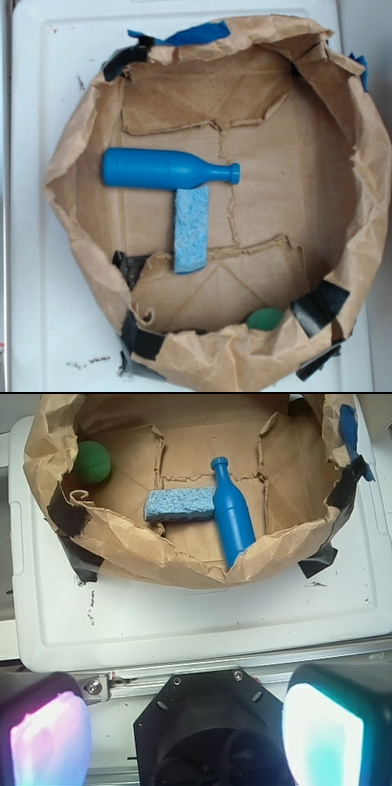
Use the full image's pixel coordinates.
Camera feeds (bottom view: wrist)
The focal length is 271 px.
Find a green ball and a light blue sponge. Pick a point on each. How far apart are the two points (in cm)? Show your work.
Green ball: pixel (92, 463), depth ≈ 26.3 cm
Light blue sponge: pixel (180, 504), depth ≈ 25.2 cm
Difference across the image ≈ 9.8 cm
Depth difference = 26.3 - 25.2 = 1.1 cm
Distance = √(difference across the image² + depth difference²) = √(9.8² + 1.1²) = 9.9 cm
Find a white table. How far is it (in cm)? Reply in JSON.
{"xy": [198, 623], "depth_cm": 27.8}
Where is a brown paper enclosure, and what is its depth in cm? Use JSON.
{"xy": [133, 553], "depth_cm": 16.4}
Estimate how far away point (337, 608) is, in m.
0.28
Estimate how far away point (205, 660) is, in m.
0.28
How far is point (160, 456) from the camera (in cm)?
28.3
